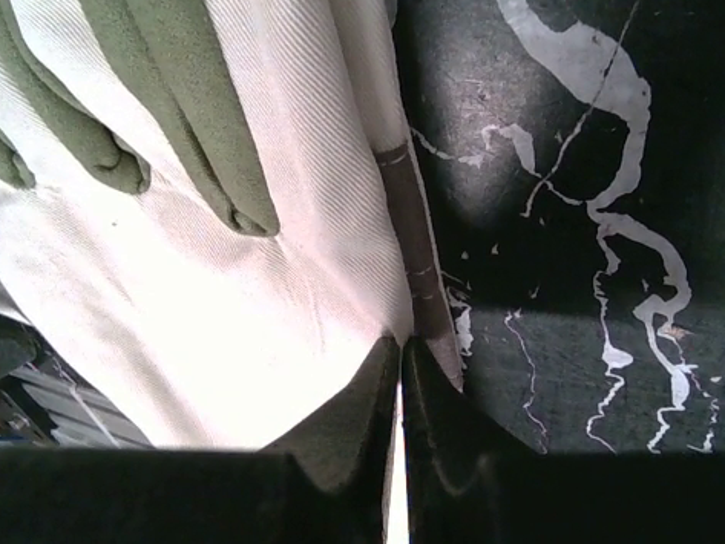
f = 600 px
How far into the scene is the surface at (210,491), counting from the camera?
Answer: About 3.3 cm
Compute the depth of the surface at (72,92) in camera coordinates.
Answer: About 12.9 cm
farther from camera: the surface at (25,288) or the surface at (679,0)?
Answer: The surface at (25,288)
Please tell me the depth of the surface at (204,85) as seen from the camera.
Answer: About 11.0 cm
